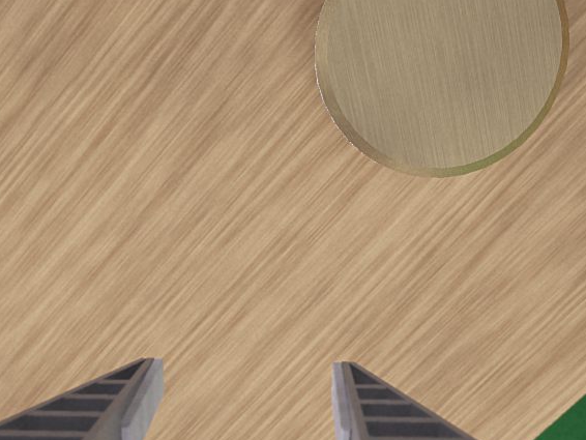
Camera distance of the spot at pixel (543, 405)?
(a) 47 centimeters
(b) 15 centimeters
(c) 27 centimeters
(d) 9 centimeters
(c)
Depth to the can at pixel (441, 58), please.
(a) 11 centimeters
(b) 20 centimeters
(b)
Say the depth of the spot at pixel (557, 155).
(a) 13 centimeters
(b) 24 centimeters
(b)
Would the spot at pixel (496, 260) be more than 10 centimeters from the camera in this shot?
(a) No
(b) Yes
(b)
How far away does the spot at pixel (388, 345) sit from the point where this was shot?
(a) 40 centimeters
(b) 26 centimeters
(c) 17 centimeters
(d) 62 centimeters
(b)
